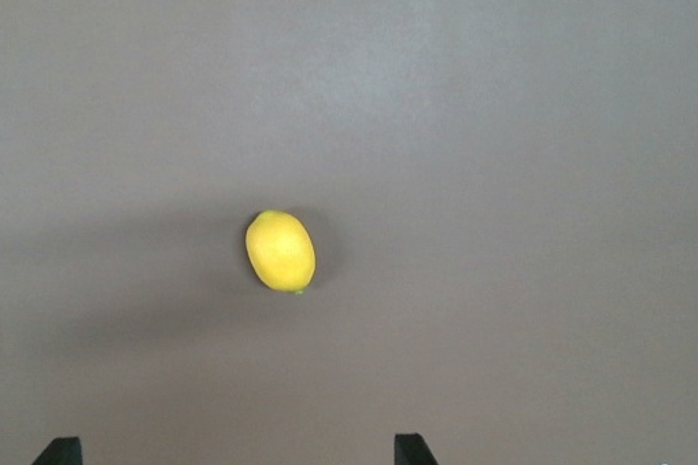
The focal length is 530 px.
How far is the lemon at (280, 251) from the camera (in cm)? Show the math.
Physical size: about 7.7 cm
Endpoints: (280, 211), (280, 290)
Apparent size = 290 - 211 = 79 px
Depth = focal length * physical size / apparent size = 530 * 7.7 / 79 = 51.7 cm
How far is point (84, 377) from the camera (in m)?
0.604
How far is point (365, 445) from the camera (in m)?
0.614
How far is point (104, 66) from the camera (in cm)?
52.7
